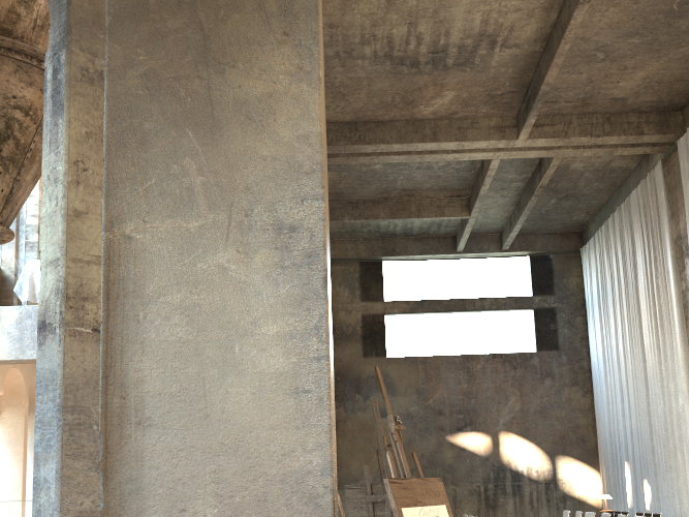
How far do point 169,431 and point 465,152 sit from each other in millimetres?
16786

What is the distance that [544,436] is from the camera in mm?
27327

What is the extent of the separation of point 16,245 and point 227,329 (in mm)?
10855

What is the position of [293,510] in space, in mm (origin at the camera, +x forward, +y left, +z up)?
(4134, 235, -1164)

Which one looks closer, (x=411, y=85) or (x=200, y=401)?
(x=200, y=401)

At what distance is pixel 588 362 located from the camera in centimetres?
2789

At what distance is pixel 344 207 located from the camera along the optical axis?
2504cm

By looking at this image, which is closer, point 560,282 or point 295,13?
point 295,13

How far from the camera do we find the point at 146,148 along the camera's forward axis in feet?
15.1

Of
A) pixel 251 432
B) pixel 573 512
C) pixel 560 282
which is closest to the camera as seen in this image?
pixel 251 432

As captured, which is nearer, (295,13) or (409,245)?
(295,13)

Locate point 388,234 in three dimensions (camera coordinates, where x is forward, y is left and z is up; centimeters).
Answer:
(2827, -138, 74)

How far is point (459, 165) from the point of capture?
2265 centimetres

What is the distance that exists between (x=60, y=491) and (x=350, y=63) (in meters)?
13.1

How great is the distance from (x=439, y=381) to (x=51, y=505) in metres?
23.2

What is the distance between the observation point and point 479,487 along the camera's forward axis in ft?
88.5

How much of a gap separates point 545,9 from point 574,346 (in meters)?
14.7

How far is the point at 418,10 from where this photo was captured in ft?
50.8

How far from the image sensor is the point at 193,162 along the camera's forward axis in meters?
4.57

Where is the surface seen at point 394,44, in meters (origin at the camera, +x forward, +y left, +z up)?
(16.61, -0.89, 3.81)

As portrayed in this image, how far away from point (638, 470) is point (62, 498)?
2004 cm

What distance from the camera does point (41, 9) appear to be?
7160 mm

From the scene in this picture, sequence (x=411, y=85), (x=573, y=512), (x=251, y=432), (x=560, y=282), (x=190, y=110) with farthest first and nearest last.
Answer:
(x=560, y=282), (x=573, y=512), (x=411, y=85), (x=190, y=110), (x=251, y=432)
